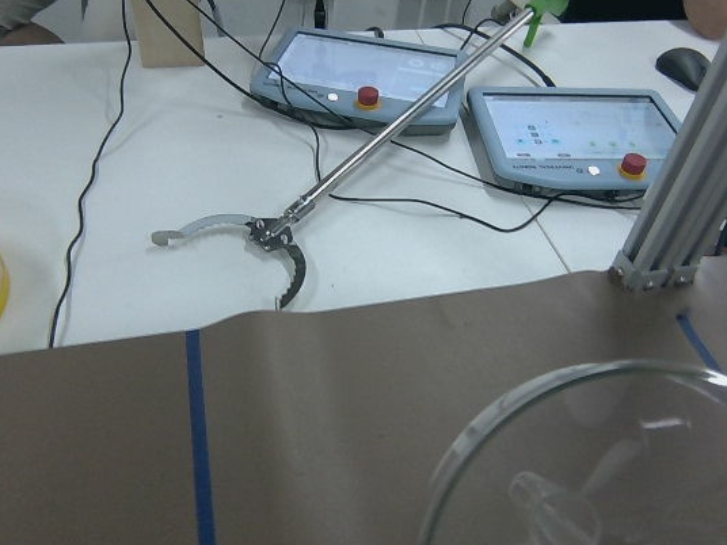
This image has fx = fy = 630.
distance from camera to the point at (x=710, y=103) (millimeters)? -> About 449 millimetres
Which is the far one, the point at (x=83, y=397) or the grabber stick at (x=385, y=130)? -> The grabber stick at (x=385, y=130)
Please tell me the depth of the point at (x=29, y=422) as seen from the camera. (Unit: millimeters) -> About 415 millimetres
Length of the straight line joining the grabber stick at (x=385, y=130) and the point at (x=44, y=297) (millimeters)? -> About 423 millimetres
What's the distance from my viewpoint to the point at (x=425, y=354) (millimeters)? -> About 487 millimetres
